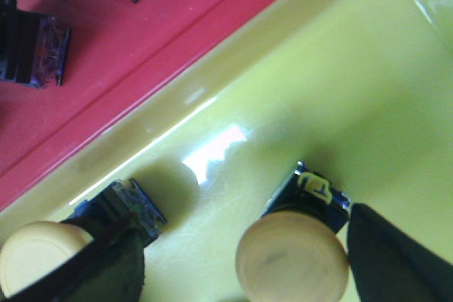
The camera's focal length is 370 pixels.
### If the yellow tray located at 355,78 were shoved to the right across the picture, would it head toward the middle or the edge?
the edge

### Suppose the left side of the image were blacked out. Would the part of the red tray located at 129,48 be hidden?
yes

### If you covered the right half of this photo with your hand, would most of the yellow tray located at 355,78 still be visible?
no

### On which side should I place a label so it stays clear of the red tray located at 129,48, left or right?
right

